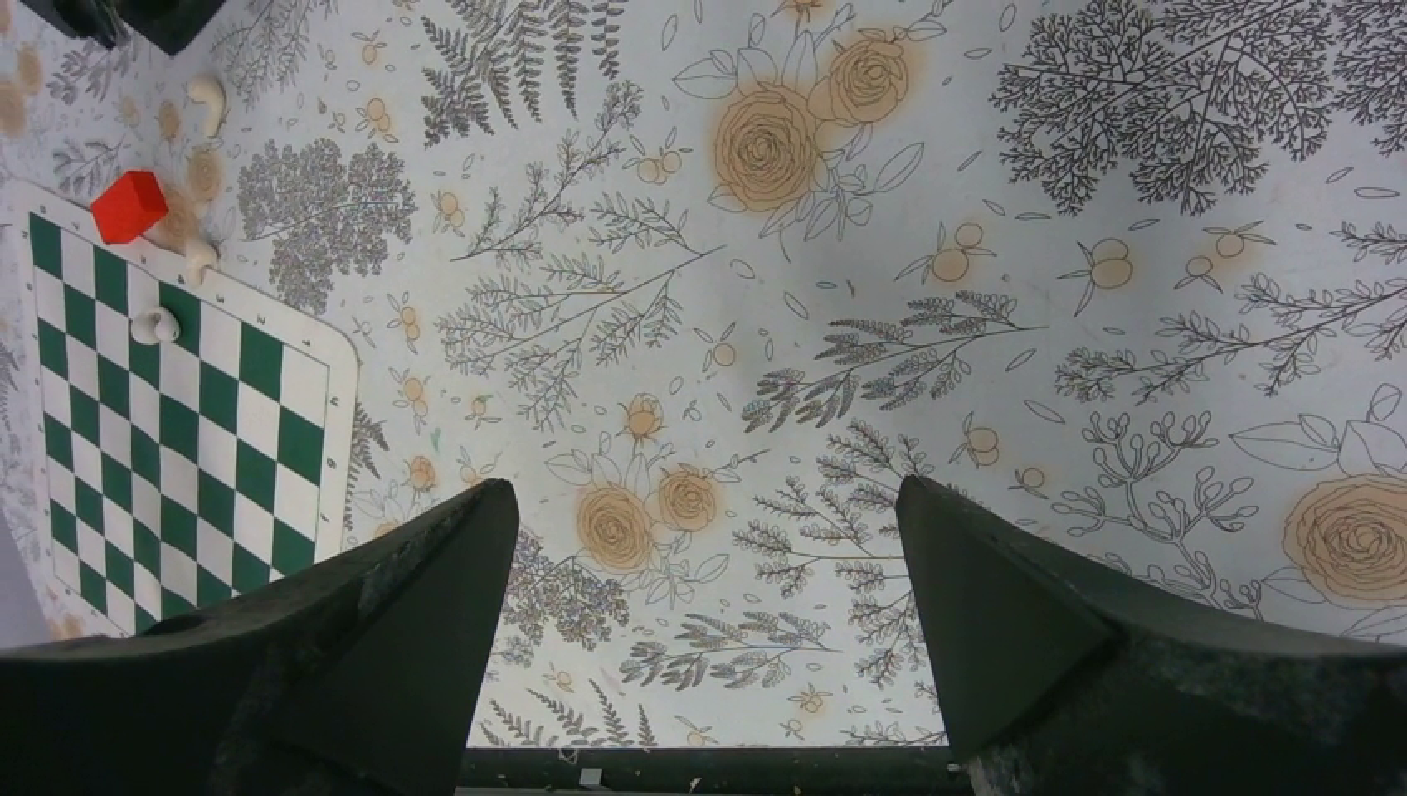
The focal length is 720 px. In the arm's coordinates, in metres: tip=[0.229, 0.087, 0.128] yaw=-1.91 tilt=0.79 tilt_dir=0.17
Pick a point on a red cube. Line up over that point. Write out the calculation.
Red cube: at (130, 208)
Where the gripper would land: (863, 391)
Error right in the image ~ -0.426 m
Error up in the image ~ 0.078 m
Image right, in the arm's axes = (cos(yaw), sin(yaw)) = (cos(-1.91), sin(-1.91)) = (-0.333, -0.943)
Image up, in the arm's axes = (-sin(yaw), cos(yaw)) = (0.943, -0.333)
Move = error right * image right + error up * image up = -0.426 * (-0.333, -0.943) + 0.078 * (0.943, -0.333) = (0.215, 0.376) m
Target = tip + move = (0.229, 0.087) + (0.215, 0.376) = (0.444, 0.463) m
Distance to move = sqrt(0.215**2 + 0.376**2) = 0.433 m
Already lined up (within 0.02 m)? 0.433 >= 0.02, so no
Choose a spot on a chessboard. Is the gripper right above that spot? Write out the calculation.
Chessboard: at (193, 430)
Where the gripper would land: (863, 391)
Error right in the image ~ -0.424 m
Error up in the image ~ -0.057 m
Image right, in the arm's axes = (cos(yaw), sin(yaw)) = (cos(-1.91), sin(-1.91)) = (-0.333, -0.943)
Image up, in the arm's axes = (-sin(yaw), cos(yaw)) = (0.943, -0.333)
Move = error right * image right + error up * image up = -0.424 * (-0.333, -0.943) + (-0.057) * (0.943, -0.333) = (0.087, 0.419) m
Target = tip + move = (0.229, 0.087) + (0.087, 0.419) = (0.316, 0.506) m
Distance to move = sqrt(0.087**2 + 0.419**2) = 0.428 m
Lined up (within 0.02 m)? 0.428 >= 0.02, so no
